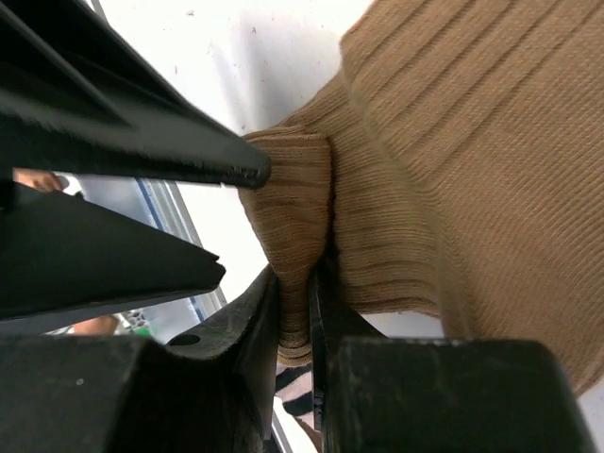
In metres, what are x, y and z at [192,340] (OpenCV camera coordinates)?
(-0.023, 0.023, 0.074)

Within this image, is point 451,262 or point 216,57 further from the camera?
point 216,57

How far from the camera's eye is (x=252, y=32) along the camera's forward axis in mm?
137

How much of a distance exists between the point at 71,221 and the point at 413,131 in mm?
108

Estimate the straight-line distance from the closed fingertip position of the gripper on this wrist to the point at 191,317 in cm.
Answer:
26.9

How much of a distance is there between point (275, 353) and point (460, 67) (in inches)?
3.55

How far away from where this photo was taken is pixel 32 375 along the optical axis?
0.106 feet

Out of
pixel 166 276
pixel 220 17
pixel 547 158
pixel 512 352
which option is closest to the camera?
pixel 512 352

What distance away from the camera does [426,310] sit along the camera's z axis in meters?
0.117

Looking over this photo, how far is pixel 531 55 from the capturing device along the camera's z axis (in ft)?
0.221

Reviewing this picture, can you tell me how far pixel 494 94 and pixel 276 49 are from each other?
83mm

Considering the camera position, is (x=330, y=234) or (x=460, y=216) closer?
(x=460, y=216)

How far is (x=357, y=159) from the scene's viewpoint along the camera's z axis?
113 mm

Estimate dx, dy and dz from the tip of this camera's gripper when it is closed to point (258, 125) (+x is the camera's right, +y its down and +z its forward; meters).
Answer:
(-0.017, -0.060, 0.009)

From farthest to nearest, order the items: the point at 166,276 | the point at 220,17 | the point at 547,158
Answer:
the point at 220,17, the point at 166,276, the point at 547,158

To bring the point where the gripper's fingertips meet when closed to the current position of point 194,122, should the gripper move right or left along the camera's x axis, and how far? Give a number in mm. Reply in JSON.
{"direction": "left", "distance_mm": 25}

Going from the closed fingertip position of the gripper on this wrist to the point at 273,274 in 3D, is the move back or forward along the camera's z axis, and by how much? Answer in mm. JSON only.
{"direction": "back", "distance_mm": 23}

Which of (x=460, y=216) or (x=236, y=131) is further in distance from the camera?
(x=236, y=131)

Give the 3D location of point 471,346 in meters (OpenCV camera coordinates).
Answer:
(0.015, 0.011, 0.034)

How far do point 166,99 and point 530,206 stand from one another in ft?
0.302

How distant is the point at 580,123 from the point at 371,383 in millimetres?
64

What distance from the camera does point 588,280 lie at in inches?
2.84

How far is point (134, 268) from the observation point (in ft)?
0.372

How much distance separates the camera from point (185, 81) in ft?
0.637

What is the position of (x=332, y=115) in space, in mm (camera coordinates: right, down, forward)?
(7, -33, 114)

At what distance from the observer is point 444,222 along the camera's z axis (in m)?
0.087

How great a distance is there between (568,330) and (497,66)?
0.057 metres
